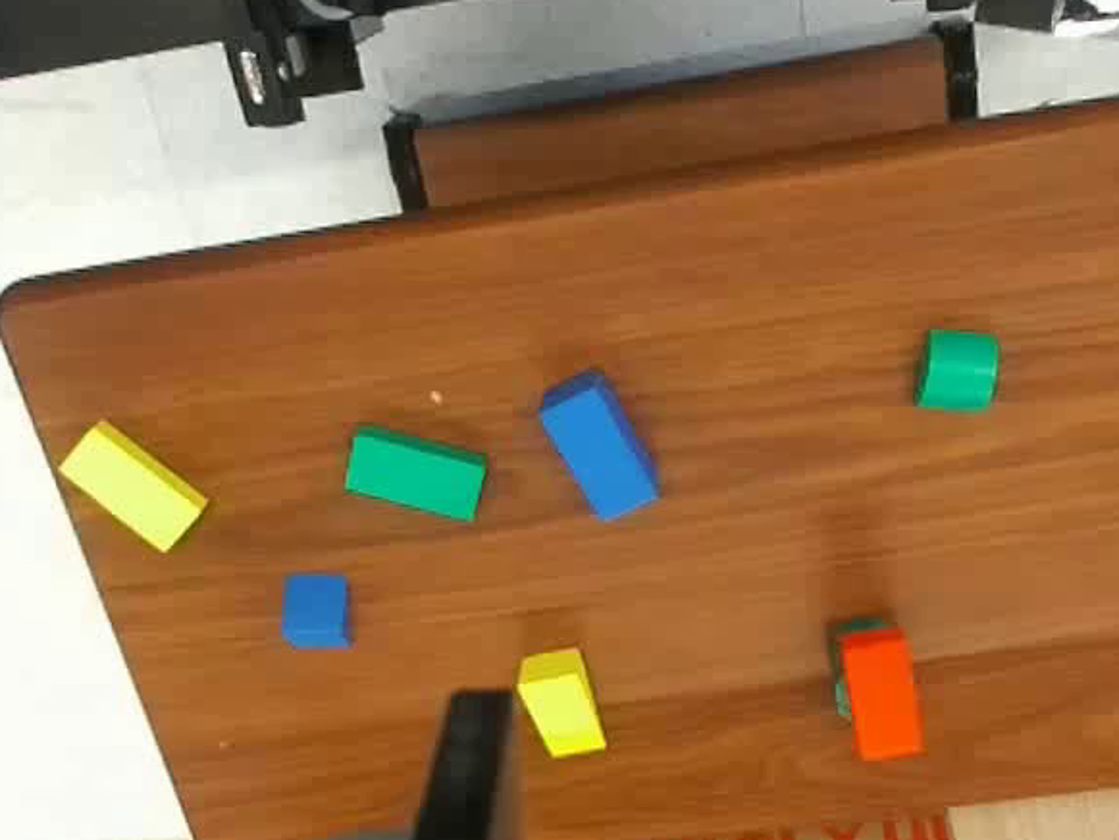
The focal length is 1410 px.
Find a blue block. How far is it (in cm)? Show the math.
Position in the image: (584, 419)
Edge pixels: (563, 381), (634, 509)
Size in the image = sqrt((634 - 563)**2 + (509 - 381)**2) = 146 px
Real size ~ 6.5 cm
Distance = focal length * real size / size in the image = 1410 * 6.5 / 146 = 62.8 cm
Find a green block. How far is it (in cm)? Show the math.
Position in the image: (413, 472)
Edge pixels: (349, 455), (479, 489)
Size in the image = sqrt((479 - 349)**2 + (489 - 455)**2) = 134 px
Real size ~ 6.2 cm
Distance = focal length * real size / size in the image = 1410 * 6.2 / 134 = 65.2 cm
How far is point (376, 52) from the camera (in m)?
1.275
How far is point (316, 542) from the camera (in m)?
0.681
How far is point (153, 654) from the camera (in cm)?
71.5
